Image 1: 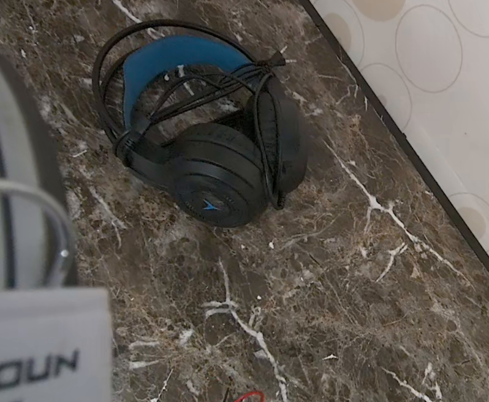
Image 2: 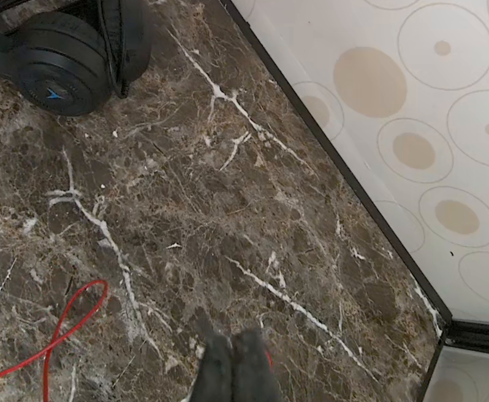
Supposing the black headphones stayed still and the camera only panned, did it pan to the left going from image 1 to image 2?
no

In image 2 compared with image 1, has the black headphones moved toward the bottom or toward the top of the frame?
toward the top

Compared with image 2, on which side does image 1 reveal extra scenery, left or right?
left

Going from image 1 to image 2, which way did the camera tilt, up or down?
down

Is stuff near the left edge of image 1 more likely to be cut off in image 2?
yes

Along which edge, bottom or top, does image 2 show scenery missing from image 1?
bottom

